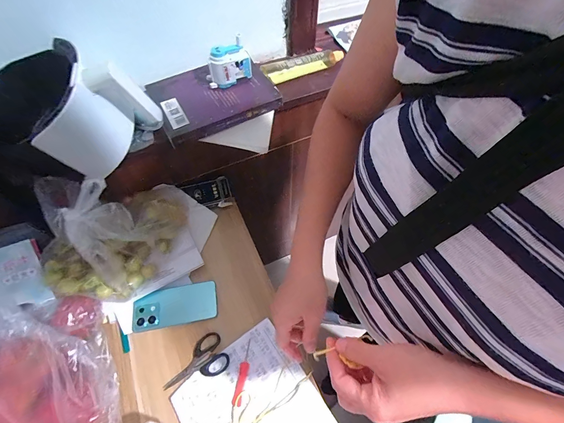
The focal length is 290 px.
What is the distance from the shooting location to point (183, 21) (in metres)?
0.476

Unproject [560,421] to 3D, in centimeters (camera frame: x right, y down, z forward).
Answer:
(21.8, 16.4, 22.3)

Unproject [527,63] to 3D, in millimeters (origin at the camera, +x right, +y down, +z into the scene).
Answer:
(135, -81, 157)

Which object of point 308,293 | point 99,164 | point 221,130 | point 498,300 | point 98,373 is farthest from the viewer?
point 221,130

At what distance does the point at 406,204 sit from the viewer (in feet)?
0.745

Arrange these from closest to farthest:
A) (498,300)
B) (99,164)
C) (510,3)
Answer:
(510,3) → (498,300) → (99,164)

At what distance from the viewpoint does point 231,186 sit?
0.700 metres

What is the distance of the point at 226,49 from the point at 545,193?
1.822 feet

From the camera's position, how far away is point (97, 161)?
483mm

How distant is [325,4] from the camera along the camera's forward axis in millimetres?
750

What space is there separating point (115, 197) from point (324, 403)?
57.6cm

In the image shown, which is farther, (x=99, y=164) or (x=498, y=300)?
(x=99, y=164)

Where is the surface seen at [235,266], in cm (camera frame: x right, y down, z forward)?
(-10.0, 11.8, 60.9)

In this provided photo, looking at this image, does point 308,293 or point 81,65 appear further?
point 81,65

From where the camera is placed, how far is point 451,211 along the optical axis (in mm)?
201

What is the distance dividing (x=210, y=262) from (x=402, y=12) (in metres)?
0.531

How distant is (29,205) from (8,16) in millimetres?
329

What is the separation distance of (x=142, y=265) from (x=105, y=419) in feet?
0.817

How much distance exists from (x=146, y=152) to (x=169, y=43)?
0.213 meters

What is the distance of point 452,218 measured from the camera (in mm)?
203

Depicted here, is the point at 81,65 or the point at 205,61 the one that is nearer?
the point at 81,65

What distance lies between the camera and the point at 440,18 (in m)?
0.189

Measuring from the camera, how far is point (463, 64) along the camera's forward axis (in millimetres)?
186
